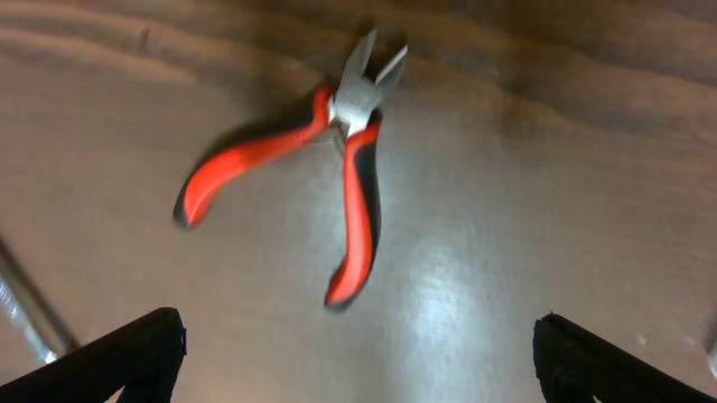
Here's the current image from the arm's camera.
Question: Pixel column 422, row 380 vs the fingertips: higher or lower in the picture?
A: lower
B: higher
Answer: A

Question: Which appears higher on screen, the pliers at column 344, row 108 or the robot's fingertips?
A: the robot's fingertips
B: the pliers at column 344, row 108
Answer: B

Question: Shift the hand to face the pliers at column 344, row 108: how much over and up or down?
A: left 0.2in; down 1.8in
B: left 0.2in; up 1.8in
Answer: B

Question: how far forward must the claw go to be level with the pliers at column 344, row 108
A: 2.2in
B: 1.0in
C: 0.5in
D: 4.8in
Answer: A

